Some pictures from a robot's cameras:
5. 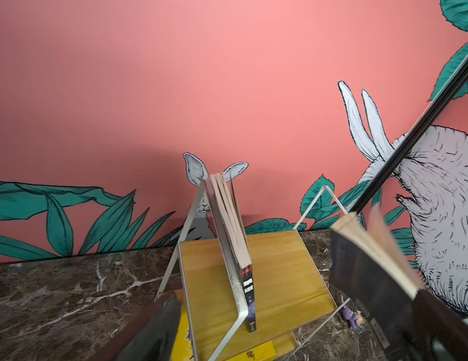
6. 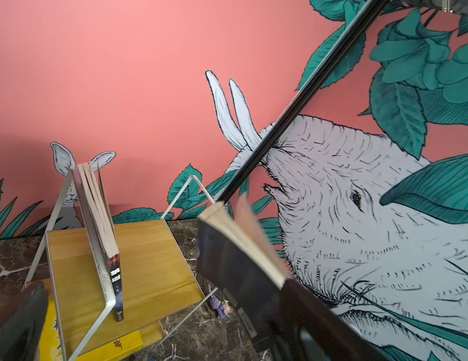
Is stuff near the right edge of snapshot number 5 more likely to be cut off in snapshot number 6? No.
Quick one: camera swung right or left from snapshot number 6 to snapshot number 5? Left.
